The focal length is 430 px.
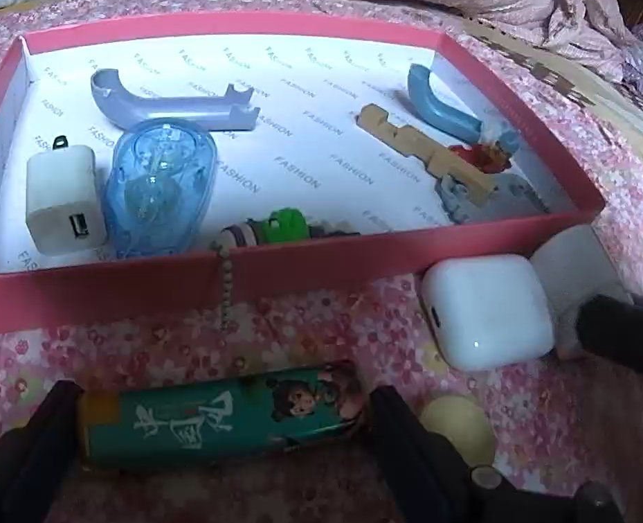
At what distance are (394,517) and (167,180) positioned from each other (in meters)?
0.14

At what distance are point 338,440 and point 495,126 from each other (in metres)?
0.20

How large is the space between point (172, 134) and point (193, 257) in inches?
3.13

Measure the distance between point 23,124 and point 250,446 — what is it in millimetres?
187

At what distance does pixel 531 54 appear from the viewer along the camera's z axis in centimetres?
67.1

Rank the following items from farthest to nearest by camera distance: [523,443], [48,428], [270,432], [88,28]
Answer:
[88,28] → [523,443] → [270,432] → [48,428]

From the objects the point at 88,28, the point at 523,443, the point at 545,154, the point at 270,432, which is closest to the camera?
the point at 270,432

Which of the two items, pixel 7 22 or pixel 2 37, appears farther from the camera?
pixel 7 22

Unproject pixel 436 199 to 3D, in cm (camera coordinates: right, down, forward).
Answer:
(5.5, -2.9, 19.6)

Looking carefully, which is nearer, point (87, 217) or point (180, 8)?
point (87, 217)

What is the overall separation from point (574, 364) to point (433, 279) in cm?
8.5

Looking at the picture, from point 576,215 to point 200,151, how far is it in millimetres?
172

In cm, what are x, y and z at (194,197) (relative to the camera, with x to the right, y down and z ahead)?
(-4.7, -2.4, 15.2)

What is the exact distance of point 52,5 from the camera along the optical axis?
34.3 centimetres

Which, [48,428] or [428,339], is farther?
[428,339]

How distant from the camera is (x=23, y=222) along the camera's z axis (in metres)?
0.13

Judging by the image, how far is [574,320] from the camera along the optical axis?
0.14 meters

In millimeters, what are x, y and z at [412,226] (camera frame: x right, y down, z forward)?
(40, -15, 180)

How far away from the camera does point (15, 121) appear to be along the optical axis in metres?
0.17

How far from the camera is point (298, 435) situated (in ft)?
0.34

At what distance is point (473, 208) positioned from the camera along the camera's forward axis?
0.19 metres

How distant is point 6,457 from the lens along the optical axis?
0.06 m

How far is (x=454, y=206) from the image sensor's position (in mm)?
190
